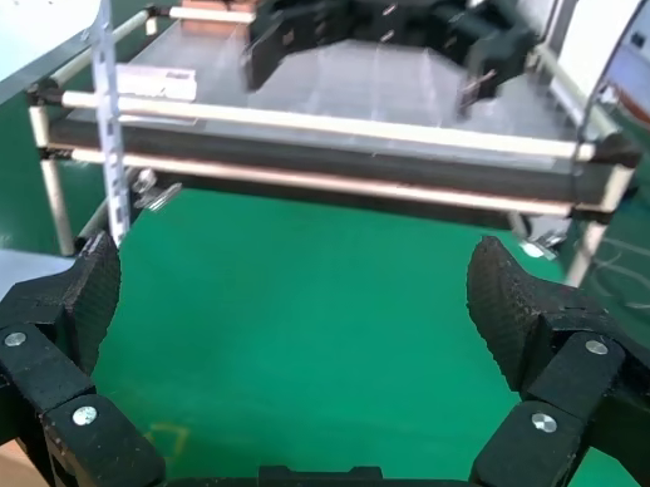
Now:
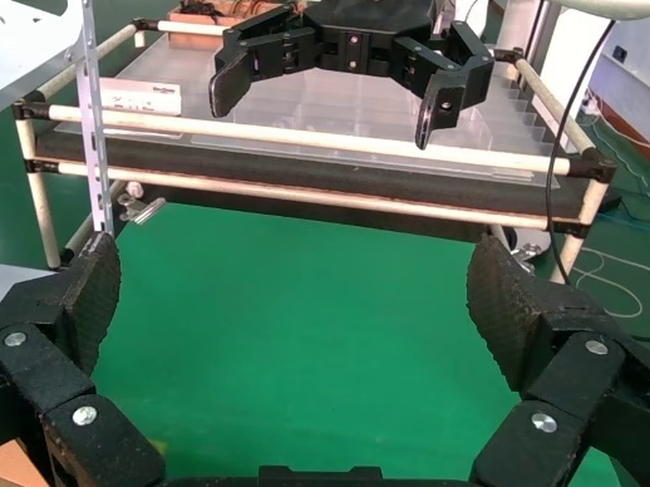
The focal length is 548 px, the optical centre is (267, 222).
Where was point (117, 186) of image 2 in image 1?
[131, 173]
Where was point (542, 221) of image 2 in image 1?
[564, 208]
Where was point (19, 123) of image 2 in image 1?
[33, 110]
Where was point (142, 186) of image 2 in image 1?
[155, 174]
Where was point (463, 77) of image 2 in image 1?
[507, 46]
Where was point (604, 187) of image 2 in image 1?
[628, 173]
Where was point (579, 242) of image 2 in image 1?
[602, 229]
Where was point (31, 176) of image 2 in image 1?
[45, 163]
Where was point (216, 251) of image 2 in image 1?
[232, 238]
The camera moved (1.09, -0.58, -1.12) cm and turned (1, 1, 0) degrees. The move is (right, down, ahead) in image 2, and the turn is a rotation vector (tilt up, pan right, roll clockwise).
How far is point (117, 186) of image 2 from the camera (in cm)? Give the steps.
Match in image 1: (131, 173)
Lens distortion: small
With the camera's turn undone = (131, 173) rotated by (-1, -1, 0) degrees = (121, 182)
Parallax in x = 121 - 117 = 4 px, too small to triangulate
Depth ≈ 112.3 cm
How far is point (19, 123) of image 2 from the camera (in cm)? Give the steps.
Match in image 1: (33, 110)
Lens distortion: small
With the camera's turn undone = (33, 110) rotated by (-1, -1, 0) degrees = (22, 119)
Parallax in y = 119 - 123 = -4 px, too small to triangulate
Depth ≈ 108.8 cm
